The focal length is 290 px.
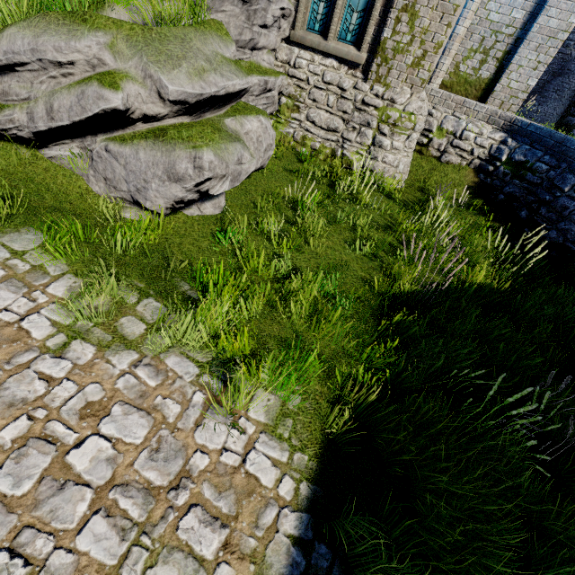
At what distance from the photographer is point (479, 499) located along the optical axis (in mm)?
2992

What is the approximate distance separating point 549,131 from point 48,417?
11913mm

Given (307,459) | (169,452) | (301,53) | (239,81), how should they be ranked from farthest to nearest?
1. (301,53)
2. (239,81)
3. (307,459)
4. (169,452)

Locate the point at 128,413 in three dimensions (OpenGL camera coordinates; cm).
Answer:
(-154, -122, -277)

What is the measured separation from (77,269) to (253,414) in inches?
114

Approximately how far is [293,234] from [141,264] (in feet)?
9.81

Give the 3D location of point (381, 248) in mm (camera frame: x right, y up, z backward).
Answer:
(1925, 801, -5895)

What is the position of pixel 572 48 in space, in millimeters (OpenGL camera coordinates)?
(21053, 17671, -21219)

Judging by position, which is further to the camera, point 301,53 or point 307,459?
point 301,53

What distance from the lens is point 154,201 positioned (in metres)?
4.75

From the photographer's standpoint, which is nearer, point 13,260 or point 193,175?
point 13,260

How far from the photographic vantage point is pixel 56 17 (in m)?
3.89

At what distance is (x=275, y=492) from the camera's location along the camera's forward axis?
106 inches

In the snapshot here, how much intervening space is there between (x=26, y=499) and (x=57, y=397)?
785 mm

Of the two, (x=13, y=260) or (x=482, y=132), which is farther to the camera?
(x=482, y=132)

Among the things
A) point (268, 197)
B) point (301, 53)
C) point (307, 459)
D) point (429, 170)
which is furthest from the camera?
point (429, 170)

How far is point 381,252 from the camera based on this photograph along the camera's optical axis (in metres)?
6.36

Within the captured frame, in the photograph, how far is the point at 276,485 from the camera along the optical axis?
2.73m

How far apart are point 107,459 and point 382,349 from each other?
3.32 metres

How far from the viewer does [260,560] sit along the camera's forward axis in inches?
92.0

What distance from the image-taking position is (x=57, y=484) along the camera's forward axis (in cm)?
229

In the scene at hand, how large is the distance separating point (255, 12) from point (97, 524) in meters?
9.49

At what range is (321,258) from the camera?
567cm
